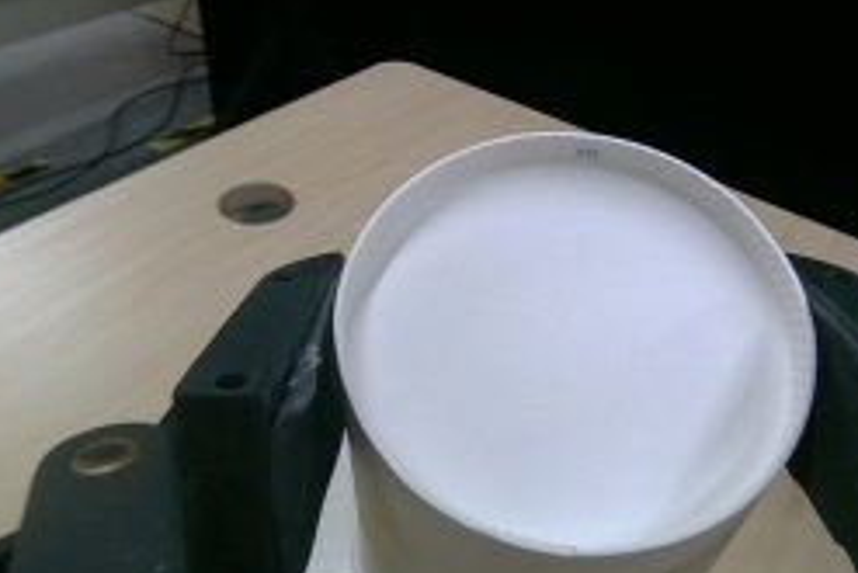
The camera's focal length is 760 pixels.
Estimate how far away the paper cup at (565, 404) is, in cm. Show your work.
Physical span ~ 4.8 cm
Edge pixels: (352, 404), (807, 404)
Span in the image = 807 - 352 = 455 px
Distance = focal length * physical span / span in the image = 760 * 4.8 / 455 = 8.0 cm
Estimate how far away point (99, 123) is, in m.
1.83
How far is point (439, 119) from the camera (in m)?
0.62
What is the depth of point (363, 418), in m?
0.08
